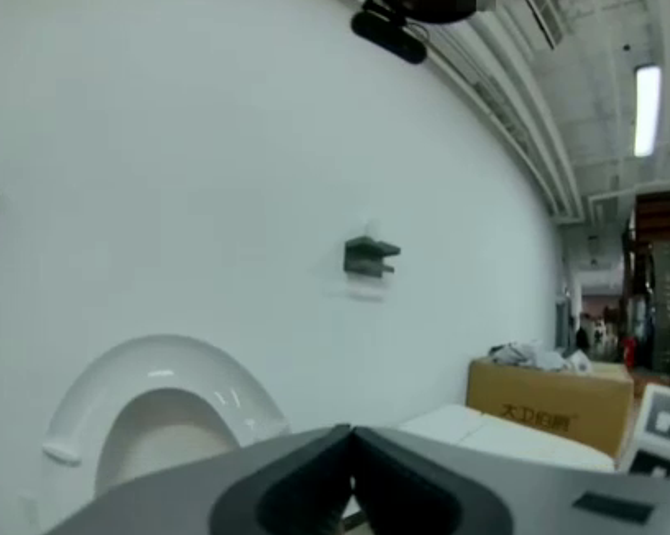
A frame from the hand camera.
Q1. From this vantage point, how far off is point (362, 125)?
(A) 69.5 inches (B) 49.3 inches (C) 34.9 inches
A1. C

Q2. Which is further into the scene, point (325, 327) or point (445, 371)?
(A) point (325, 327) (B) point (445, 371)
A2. B

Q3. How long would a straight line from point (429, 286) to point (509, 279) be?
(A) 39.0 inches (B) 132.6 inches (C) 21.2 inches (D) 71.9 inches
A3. A

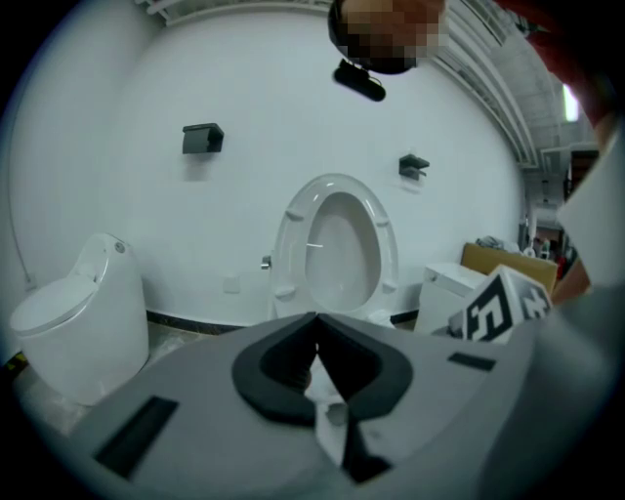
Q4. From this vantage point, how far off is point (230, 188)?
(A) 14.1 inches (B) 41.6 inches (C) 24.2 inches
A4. C

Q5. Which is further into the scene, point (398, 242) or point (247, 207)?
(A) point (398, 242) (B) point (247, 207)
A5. A

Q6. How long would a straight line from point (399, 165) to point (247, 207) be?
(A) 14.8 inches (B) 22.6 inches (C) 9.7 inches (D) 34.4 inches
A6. D

